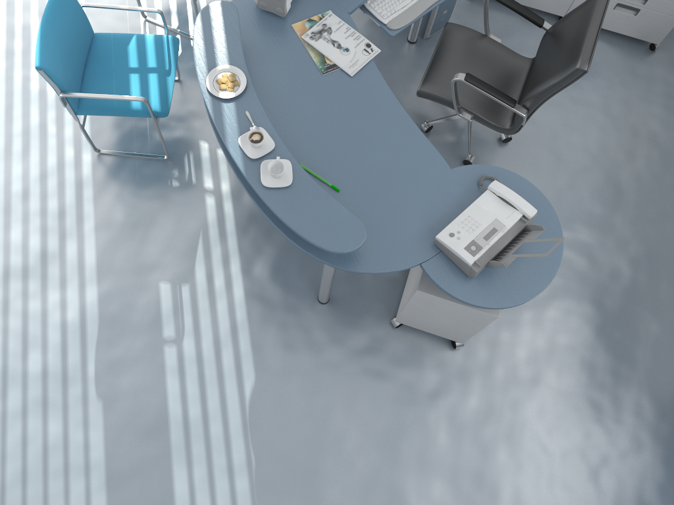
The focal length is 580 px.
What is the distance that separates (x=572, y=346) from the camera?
9.80 feet

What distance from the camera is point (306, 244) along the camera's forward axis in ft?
7.40

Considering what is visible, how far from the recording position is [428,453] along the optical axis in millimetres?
2749

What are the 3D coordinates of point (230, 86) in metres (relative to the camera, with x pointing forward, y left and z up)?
(2.30, 0.42, 0.66)

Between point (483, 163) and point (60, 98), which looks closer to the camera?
point (60, 98)

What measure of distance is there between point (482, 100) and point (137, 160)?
1851 mm

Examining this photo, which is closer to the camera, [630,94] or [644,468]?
[644,468]

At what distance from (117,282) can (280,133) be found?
3.90ft

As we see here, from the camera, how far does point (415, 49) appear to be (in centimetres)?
357

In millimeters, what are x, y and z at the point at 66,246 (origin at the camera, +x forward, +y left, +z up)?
(2967, 1374, 32)

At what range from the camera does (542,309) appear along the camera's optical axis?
120 inches

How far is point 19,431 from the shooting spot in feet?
8.68

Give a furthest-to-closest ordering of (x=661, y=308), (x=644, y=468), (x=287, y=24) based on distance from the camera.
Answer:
1. (x=661, y=308)
2. (x=644, y=468)
3. (x=287, y=24)

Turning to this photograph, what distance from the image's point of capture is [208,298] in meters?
2.93

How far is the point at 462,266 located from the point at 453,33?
1.47m

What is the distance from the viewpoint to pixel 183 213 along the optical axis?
3.08m

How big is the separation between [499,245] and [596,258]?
122cm

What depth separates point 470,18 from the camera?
369 centimetres

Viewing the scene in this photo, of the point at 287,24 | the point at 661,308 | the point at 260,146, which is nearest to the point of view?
the point at 260,146

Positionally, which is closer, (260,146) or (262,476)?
(260,146)

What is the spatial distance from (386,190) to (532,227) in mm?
587

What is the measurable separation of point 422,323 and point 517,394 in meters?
0.61

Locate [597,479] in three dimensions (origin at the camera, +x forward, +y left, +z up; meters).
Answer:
(2.77, -1.23, -1.07)
